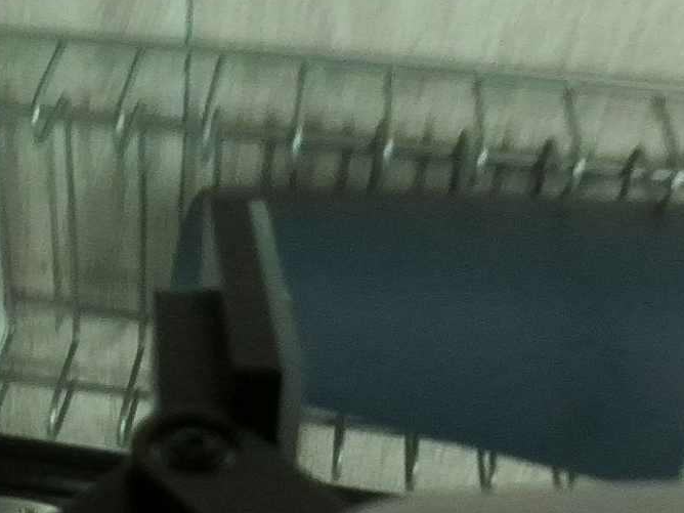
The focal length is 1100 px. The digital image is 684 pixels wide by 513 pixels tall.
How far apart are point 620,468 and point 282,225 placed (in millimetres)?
127

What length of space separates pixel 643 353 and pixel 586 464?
42mm

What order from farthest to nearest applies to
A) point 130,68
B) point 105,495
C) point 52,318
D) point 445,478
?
point 445,478
point 52,318
point 130,68
point 105,495

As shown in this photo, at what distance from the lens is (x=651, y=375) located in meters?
0.35

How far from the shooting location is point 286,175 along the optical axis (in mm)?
392

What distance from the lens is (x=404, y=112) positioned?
377 millimetres

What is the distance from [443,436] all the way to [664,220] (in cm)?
9.5

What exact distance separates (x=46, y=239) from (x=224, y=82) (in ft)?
0.33

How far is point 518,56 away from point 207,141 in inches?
4.16

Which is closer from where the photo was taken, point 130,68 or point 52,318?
point 130,68

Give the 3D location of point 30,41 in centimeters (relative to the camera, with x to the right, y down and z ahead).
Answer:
(-10.6, -7.4, 36.6)

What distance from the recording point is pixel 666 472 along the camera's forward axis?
362mm

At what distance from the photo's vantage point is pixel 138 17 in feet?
1.18

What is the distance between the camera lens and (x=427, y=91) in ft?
1.22

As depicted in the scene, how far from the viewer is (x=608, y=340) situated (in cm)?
34.3

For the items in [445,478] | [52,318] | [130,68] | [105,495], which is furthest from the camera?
[445,478]

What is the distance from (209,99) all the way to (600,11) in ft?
0.41

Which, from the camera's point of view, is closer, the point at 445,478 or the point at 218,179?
the point at 218,179

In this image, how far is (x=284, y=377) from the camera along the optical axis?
11.4 centimetres

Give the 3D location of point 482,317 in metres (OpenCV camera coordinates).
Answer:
(0.040, 0.018, 0.341)

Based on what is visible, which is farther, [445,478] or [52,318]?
[445,478]

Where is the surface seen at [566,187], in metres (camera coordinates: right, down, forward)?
(0.072, -0.023, 0.388)

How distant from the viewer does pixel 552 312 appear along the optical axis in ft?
1.12
